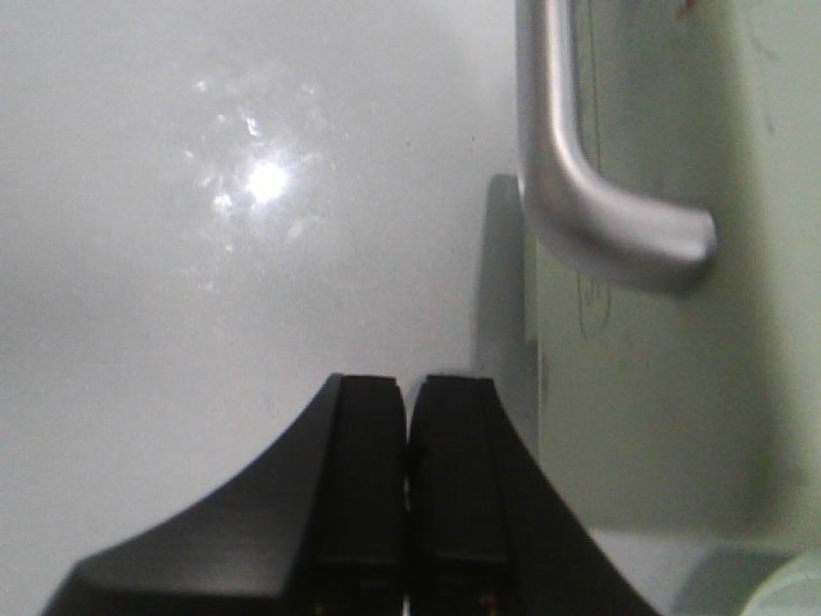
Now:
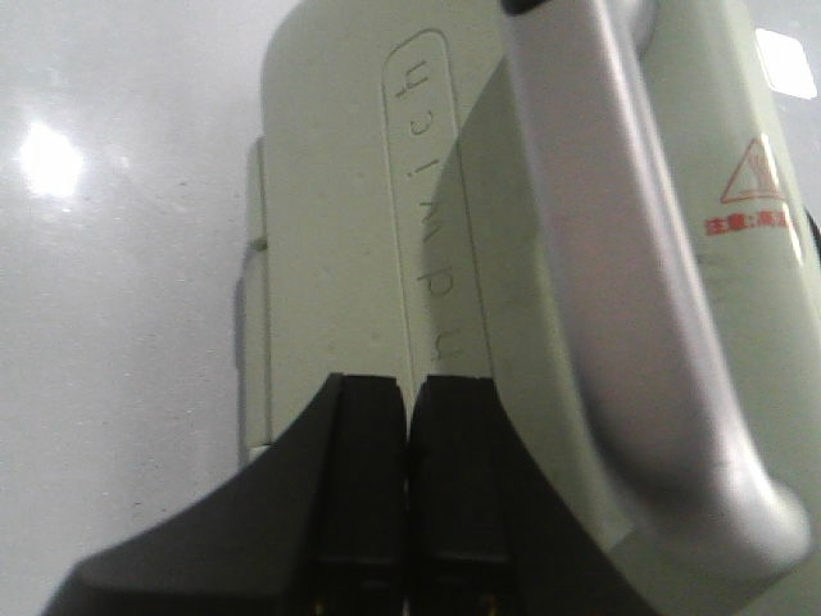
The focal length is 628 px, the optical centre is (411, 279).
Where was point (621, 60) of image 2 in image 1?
out of view
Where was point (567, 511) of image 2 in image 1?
on the gripper
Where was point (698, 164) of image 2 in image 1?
out of view
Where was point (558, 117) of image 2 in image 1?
out of view
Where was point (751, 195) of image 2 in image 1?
out of view
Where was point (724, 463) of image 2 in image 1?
out of view
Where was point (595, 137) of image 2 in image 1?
out of view
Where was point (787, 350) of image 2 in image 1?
out of view
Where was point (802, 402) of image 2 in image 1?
out of view
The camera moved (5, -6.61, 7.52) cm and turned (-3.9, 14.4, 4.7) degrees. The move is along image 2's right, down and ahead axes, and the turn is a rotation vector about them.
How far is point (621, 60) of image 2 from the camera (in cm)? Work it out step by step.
Same point in image 1: out of view, so can't triangulate
Estimated depth ~ 10.8 cm
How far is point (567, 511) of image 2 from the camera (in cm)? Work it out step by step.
Same point in image 1: it moves with the camera, so can't triangulate
Estimated depth ~ 7.9 cm
